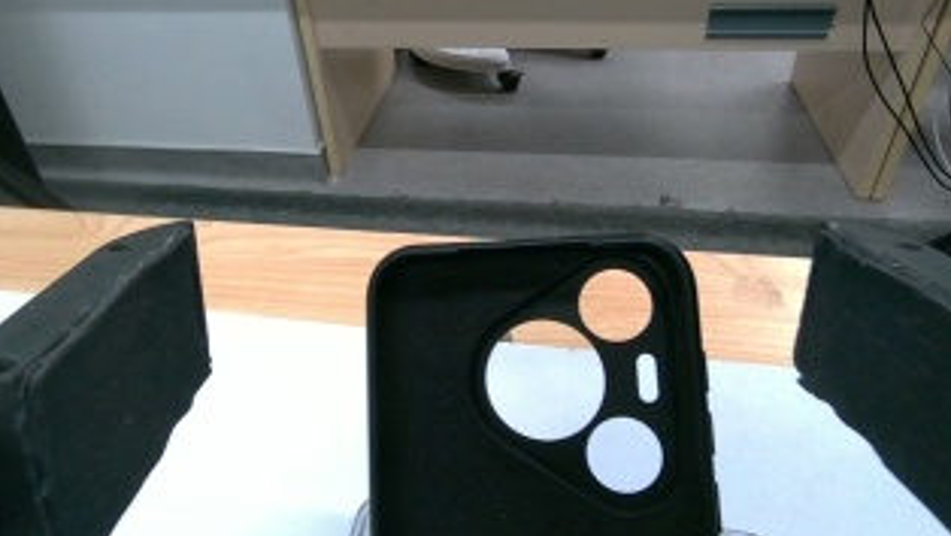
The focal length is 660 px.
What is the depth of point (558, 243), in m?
0.16
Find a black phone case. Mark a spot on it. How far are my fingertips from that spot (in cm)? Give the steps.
Where the fingertips would meet: pixel (495, 243), depth ~ 11.2 cm
Black phone case: pixel (486, 498), depth ~ 15.6 cm
Forward = object depth - fingertip depth = 15.6 - 11.2 = 4.4 cm
Right of the fingertips ~ 0.1 cm
Down from the fingertips ~ 6.3 cm
Distance = sqrt(forward**2 + right**2 + down**2) = sqrt(4.4**2 + 0.1**2 + 6.3**2) = 7.7 cm
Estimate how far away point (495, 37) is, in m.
1.32
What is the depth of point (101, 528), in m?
0.07
